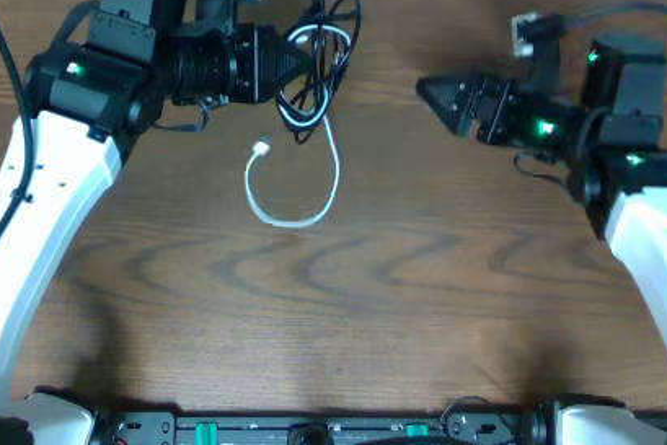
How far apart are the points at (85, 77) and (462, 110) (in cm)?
38.5
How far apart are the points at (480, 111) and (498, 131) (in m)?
0.025
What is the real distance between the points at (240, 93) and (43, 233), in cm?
22.5
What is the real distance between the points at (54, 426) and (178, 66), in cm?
31.0
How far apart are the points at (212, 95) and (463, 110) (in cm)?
25.4
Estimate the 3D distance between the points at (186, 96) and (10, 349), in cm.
24.2
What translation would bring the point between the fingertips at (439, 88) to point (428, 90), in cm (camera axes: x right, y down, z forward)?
-2.1, 0.5, -3.8
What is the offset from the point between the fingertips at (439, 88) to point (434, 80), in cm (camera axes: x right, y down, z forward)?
-1.6, -0.5, -4.3
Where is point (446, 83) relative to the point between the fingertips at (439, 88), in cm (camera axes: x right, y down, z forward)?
-0.8, 0.0, -5.6
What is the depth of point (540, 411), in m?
0.710
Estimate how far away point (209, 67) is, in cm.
58.9
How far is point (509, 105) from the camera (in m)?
0.702
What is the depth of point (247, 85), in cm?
60.4
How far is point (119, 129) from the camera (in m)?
0.489
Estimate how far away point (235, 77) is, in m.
0.608
